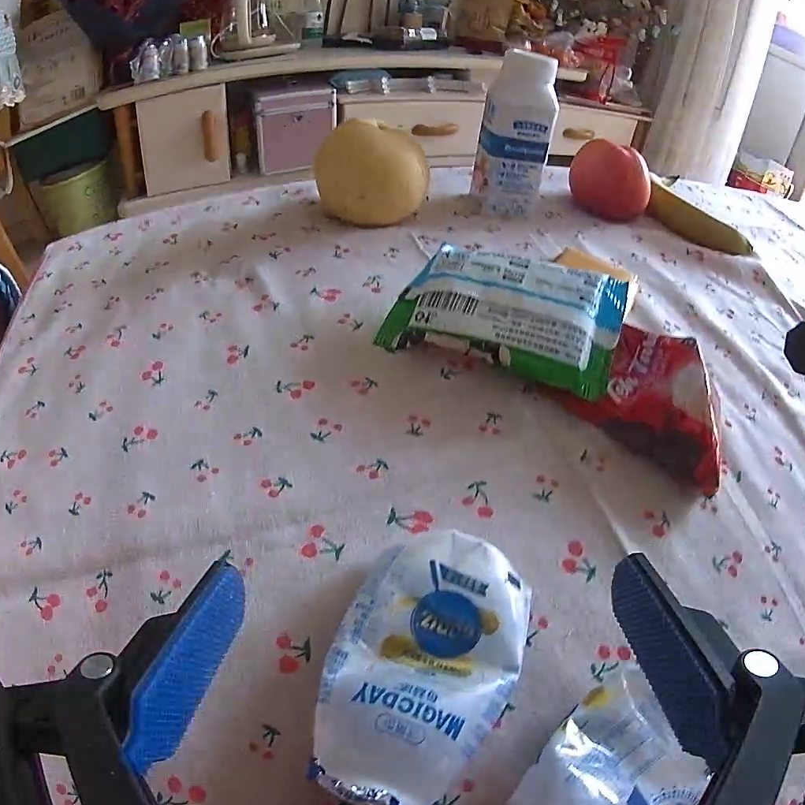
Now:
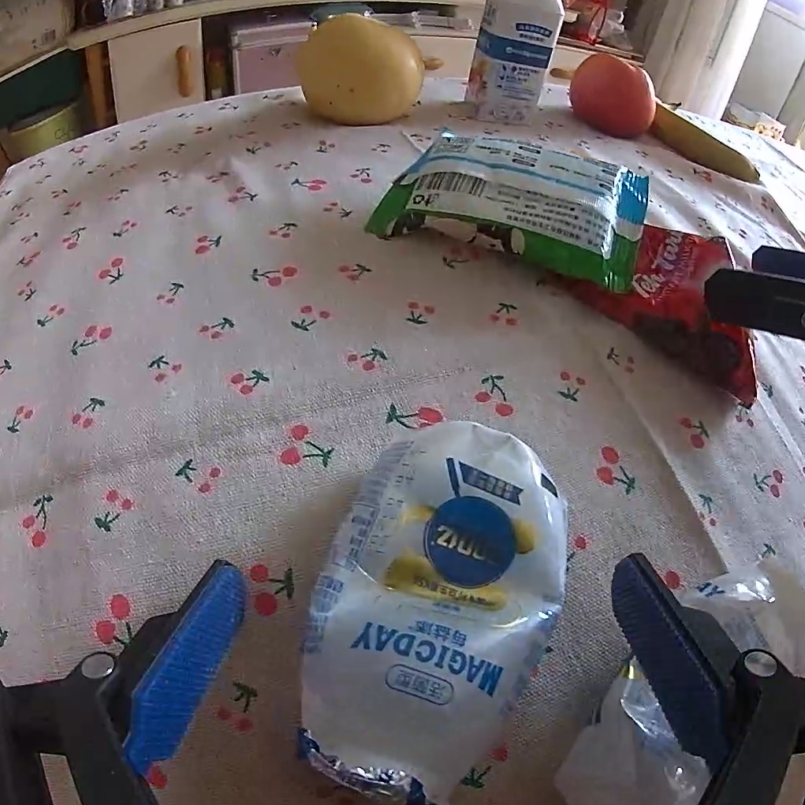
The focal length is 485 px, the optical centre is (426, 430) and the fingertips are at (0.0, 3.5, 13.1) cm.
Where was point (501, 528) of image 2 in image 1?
[470, 615]
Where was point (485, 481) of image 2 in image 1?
[459, 578]
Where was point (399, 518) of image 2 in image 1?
[391, 606]
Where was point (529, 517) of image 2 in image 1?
[493, 606]
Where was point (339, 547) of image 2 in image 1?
[346, 626]
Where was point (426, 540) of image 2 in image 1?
[412, 622]
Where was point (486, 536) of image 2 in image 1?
[458, 621]
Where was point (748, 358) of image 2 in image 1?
[712, 451]
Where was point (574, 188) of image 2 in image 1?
[556, 303]
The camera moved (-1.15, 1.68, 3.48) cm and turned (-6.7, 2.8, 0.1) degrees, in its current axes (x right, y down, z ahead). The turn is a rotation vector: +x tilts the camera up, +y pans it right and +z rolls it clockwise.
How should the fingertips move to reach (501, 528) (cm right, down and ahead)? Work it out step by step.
Match in image 1: (470, 615)
Lens distortion: small
Without the rotation = (470, 615) rotated by (6.7, -2.8, -0.1) degrees = (445, 552)
Parallax in x = 445 - 501 = -56 px
Pixels from centre = 445 - 426 = 19 px
Depth = (focal length * move right - pixels from centre * move ahead) / parallax = (485 * (-1.15) - 19 * 3.48) / (-56) = (-557.75 - 66.12) / (-56) = -623.87 / (-56) = 11.1 cm
Right of the camera = (x - centre x) * depth / focal length = (501 - 426) * 11.1 / 485 = 1.7 cm
Down from the camera = (y - centre y) * depth / focal length = (528 - 430) * 11.1 / 485 = 2.2 cm
Offset = (right, down, depth) - fingertips = (1.7, 2.2, 11.1) - (0.0, 3.5, 13.1) = (1.7, -1.3, -2.0) cm
Is that point where the fingertips would close? maybe
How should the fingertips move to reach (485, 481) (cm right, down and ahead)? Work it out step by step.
Match in image 1: (459, 578)
Lens distortion: small
Without the rotation = (459, 578) rotated by (6.7, -2.8, -0.1) degrees = (435, 518)
Parallax in x = 435 - 485 = -50 px
Pixels from centre = 435 - 426 = 9 px
Depth = (focal length * move right - pixels from centre * move ahead) / parallax = (485 * (-1.15) - 9 * 3.48) / (-50) = (-557.75 - 31.32) / (-50) = -589.07 / (-50) = 11.8 cm
Right of the camera = (x - centre x) * depth / focal length = (485 - 426) * 11.8 / 485 = 1.4 cm
Down from the camera = (y - centre y) * depth / focal length = (481 - 430) * 11.8 / 485 = 1.2 cm
Offset = (right, down, depth) - fingertips = (1.4, 1.2, 11.8) - (0.0, 3.5, 13.1) = (1.4, -2.3, -1.3) cm
Is that point where the fingertips would close? no
